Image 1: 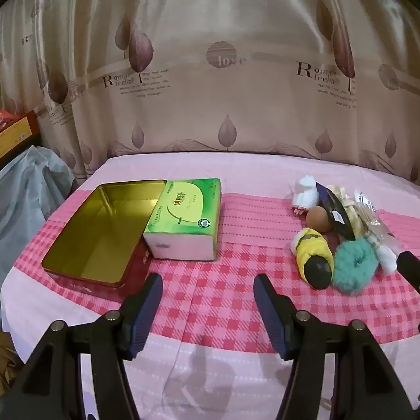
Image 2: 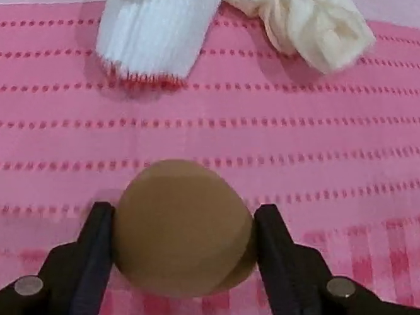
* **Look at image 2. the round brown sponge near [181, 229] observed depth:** 10.4cm.
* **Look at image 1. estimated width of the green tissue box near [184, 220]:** 10.0cm.
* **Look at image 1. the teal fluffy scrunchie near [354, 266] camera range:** 22.3cm.
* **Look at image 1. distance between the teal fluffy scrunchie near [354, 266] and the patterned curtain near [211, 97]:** 52.1cm.
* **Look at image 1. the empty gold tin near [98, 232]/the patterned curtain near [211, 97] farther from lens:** The patterned curtain.
